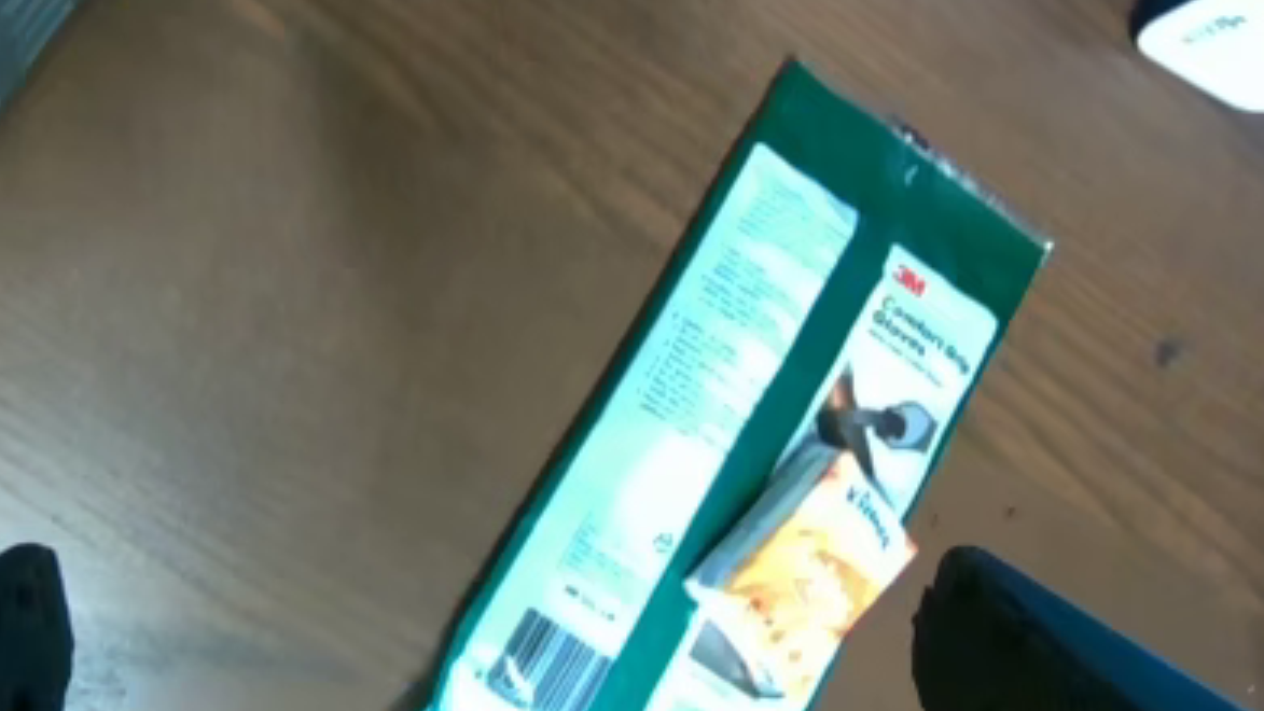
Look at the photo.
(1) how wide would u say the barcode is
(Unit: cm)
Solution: 3.6 cm
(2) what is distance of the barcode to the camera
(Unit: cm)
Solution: 36.0 cm
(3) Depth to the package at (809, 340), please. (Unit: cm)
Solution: 40.4 cm
